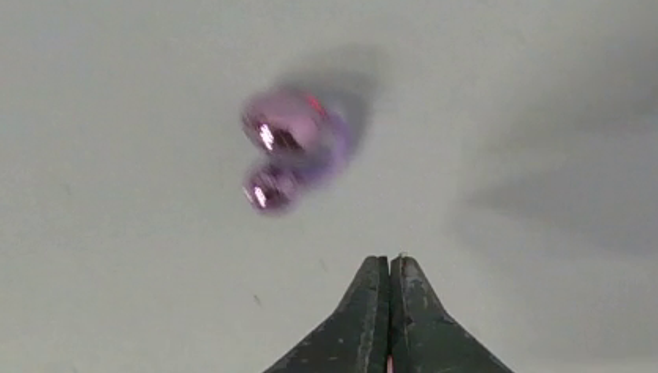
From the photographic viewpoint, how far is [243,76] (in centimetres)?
15.6

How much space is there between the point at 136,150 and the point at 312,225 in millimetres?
47

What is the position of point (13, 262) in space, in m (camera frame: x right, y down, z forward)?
(-0.075, 0.018, 0.168)

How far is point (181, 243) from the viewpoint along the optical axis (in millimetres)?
172

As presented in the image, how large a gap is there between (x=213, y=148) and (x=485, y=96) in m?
0.067

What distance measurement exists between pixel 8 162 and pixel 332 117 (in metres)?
0.073

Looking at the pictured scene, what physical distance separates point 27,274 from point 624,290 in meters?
0.167

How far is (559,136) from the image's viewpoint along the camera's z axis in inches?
6.86

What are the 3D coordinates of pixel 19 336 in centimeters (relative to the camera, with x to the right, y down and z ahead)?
(-7.7, 3.8, 17.7)

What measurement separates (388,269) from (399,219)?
0.046 meters

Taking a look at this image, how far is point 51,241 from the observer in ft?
0.548

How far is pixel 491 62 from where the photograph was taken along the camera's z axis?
16.3cm

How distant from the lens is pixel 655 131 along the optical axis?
17.8 centimetres

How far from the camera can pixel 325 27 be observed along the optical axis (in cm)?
15.3

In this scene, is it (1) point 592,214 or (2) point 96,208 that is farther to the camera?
(1) point 592,214

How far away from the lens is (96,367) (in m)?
0.185

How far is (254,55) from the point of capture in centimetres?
15.4

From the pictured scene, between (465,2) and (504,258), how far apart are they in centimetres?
7.4

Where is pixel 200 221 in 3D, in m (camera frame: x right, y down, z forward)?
(-0.031, 0.009, 0.170)

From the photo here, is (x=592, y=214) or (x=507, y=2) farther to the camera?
(x=592, y=214)

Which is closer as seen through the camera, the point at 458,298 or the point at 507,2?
the point at 507,2
